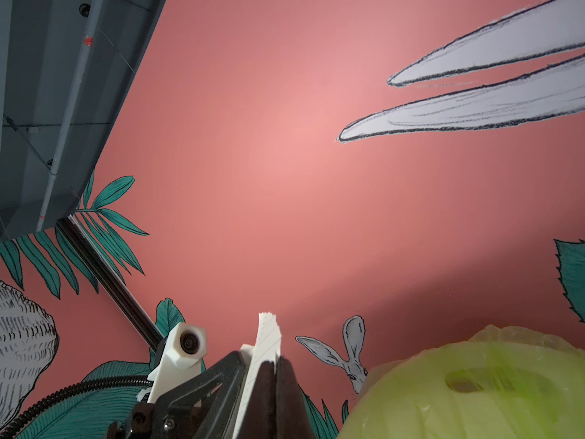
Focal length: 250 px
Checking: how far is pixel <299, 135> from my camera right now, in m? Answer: Approximately 0.426 m.
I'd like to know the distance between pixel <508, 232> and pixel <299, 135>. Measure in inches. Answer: Approximately 12.9 in.
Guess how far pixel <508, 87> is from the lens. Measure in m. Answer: Approximately 0.318 m.
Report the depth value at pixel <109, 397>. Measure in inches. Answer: Approximately 23.6 in.
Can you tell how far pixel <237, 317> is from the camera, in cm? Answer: Approximately 60.8 cm.
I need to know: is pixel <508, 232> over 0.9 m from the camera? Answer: No.
